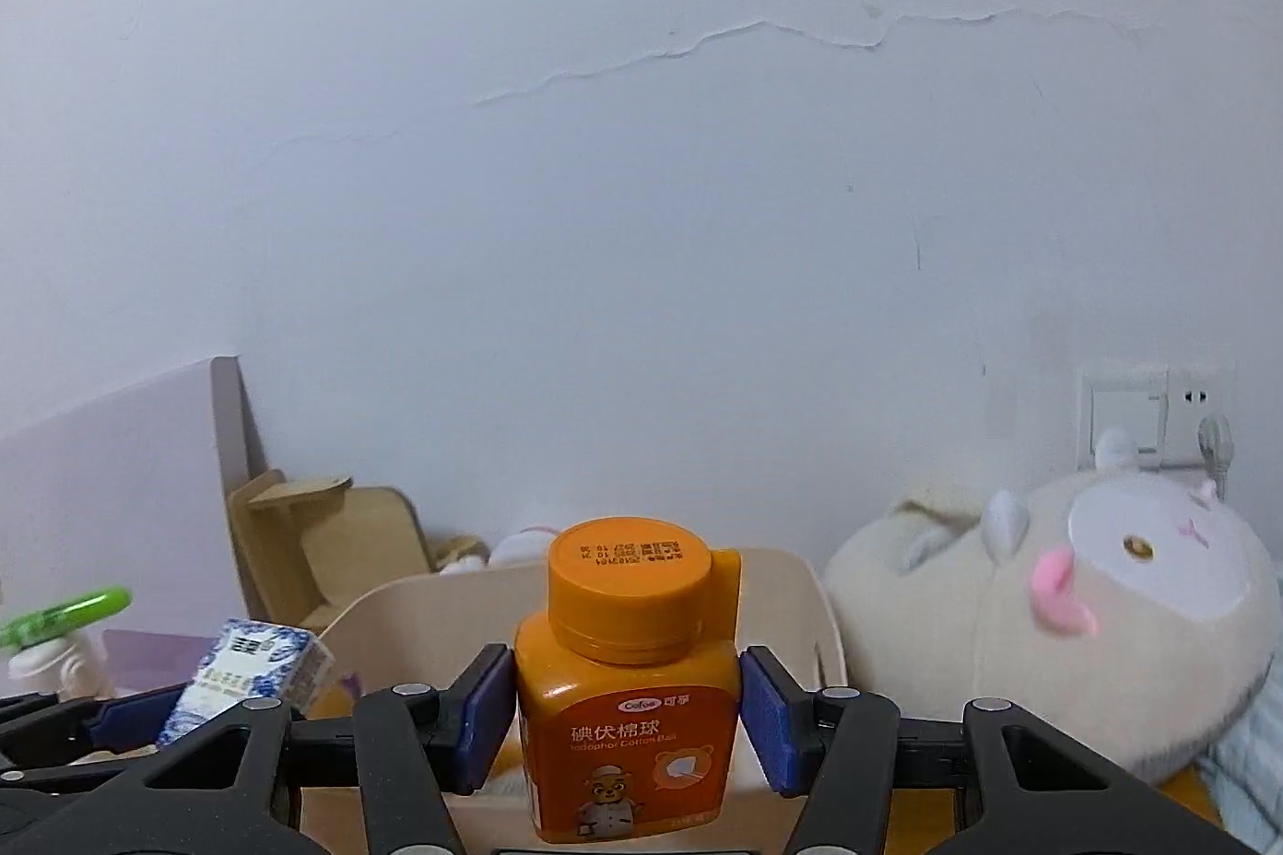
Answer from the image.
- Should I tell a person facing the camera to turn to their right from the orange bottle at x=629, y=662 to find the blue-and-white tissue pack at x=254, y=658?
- yes
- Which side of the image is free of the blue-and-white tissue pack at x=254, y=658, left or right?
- right
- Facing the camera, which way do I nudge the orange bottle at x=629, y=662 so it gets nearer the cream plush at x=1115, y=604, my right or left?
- left
